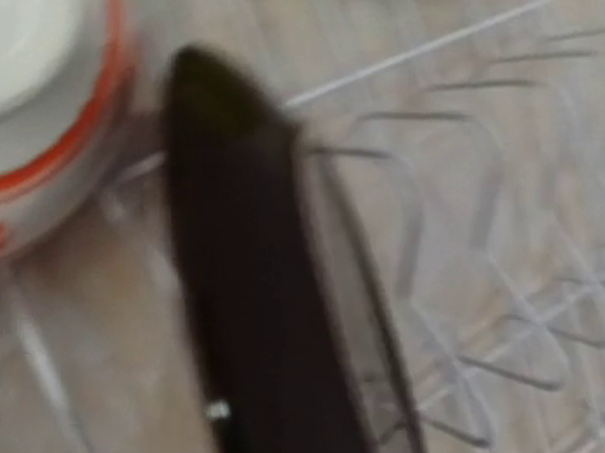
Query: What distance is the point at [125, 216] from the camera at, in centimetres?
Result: Estimated at 26.0 centimetres.
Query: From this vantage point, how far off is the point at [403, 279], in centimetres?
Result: Roughly 31.6 centimetres.
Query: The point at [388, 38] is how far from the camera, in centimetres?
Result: The camera is 31.2 centimetres from the point at [388, 38].
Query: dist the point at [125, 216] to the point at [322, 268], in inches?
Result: Estimated: 4.7 inches.
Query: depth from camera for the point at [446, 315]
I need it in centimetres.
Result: About 32.6 centimetres.
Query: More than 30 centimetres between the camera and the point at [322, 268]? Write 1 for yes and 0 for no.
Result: 0
